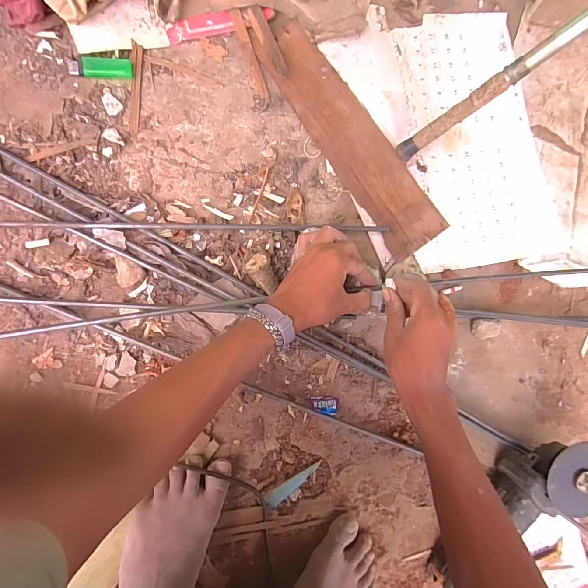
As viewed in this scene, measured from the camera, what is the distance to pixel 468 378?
21.60 inches

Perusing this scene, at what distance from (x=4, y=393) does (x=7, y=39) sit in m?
0.473

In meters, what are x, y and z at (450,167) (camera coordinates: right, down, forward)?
(0.253, -0.204, 0.565)

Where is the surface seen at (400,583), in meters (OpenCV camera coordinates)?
(0.156, 0.423, 0.510)

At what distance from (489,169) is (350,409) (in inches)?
17.56

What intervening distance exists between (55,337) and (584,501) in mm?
717

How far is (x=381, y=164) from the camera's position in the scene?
1.755ft

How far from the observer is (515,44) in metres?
0.607

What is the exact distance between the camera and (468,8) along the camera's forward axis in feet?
1.966

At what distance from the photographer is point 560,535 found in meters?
0.559

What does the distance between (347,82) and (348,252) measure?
0.302 metres

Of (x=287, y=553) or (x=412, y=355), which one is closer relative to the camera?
(x=412, y=355)

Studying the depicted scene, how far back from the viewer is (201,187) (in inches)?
19.76

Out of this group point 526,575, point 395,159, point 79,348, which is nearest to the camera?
point 526,575

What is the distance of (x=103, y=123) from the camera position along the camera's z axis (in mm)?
487

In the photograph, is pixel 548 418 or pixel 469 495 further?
pixel 548 418

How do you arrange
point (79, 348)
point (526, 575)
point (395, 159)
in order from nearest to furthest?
point (526, 575) → point (79, 348) → point (395, 159)

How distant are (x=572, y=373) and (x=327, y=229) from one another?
1.609 feet

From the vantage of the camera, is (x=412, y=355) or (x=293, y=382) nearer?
(x=412, y=355)

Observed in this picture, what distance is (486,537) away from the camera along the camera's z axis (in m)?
0.305

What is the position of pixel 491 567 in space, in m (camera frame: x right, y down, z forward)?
(0.168, 0.232, 0.296)

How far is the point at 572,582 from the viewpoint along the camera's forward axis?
0.553m

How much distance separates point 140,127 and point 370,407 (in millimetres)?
524
